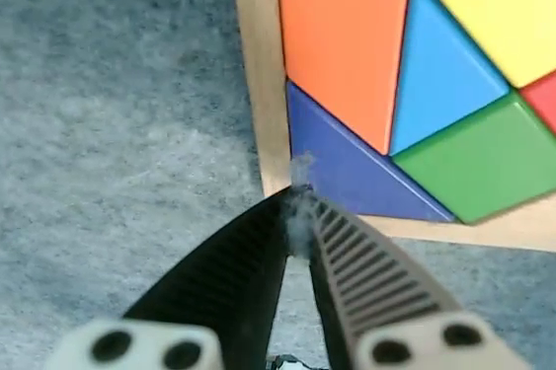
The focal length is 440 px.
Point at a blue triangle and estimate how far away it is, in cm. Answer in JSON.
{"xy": [447, 79], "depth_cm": 10.1}
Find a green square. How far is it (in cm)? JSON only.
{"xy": [498, 158], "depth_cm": 11.5}
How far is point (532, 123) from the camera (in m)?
0.106
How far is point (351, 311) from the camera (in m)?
0.084
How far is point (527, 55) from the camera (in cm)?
9.5
